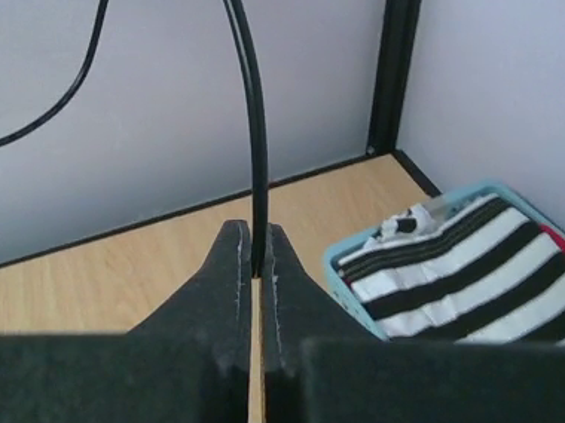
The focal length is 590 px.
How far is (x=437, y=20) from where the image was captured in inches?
24.25

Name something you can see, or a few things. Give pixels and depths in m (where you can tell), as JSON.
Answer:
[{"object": "light blue basket", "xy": [369, 238], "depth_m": 0.519}, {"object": "strand", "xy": [249, 74]}]

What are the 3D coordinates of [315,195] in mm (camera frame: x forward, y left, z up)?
(681, -39, 20)

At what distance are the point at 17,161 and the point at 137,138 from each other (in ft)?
0.410

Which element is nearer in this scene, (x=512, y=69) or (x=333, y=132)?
(x=512, y=69)

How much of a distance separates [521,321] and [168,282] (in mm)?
329

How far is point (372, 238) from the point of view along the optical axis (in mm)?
519

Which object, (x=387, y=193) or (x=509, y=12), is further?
(x=387, y=193)

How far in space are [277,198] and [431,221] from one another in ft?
0.648

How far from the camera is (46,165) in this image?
61.2 centimetres

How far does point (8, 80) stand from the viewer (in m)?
0.531

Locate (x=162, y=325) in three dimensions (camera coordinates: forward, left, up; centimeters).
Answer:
(8.3, 1.7, -1.6)

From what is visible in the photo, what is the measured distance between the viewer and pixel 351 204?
2.199ft

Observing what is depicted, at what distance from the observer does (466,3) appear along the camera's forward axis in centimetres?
56.7

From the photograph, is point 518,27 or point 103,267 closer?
point 518,27

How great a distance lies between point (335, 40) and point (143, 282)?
1.108ft

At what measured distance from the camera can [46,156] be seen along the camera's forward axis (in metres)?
0.605

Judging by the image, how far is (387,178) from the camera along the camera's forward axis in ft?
2.296
